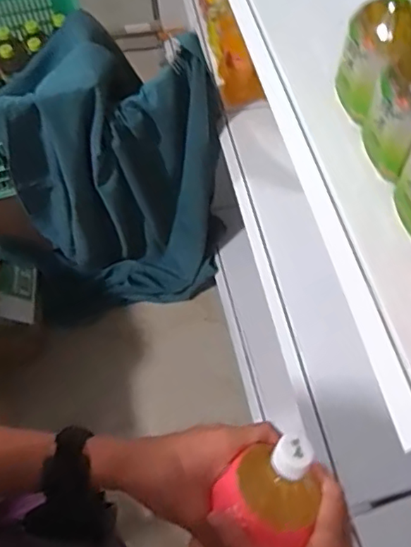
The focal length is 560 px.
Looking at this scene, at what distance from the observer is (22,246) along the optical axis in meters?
1.462

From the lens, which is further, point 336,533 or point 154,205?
point 154,205

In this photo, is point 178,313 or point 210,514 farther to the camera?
point 178,313

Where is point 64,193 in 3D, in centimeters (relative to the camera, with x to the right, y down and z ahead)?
(-33.8, -20.4, 138.4)

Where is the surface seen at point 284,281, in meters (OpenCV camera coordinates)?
(0.176, 0.010, 1.243)

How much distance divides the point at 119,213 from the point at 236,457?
103.2cm

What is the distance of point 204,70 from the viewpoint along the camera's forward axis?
3.840 ft

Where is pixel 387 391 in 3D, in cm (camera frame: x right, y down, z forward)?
(19.3, 11.9, 60.7)

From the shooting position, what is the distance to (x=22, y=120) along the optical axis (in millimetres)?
1184

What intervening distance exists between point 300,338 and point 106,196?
0.594 m

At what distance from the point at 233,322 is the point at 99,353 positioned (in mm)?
400

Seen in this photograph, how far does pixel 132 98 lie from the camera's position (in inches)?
47.78

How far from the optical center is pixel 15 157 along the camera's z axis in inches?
50.24

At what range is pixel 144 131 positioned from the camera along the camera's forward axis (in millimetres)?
1275

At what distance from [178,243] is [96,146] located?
41.9 cm

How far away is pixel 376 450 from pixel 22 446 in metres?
0.676

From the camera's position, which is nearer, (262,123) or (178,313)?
(262,123)

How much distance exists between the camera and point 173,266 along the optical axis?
164.5 cm

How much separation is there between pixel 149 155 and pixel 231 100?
0.870 feet

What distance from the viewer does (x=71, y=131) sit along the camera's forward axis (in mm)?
1250

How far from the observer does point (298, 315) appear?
120.5 centimetres

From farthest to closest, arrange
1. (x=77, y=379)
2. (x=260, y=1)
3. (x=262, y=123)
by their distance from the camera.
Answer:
1. (x=77, y=379)
2. (x=262, y=123)
3. (x=260, y=1)

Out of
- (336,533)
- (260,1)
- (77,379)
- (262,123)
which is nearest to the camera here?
(336,533)
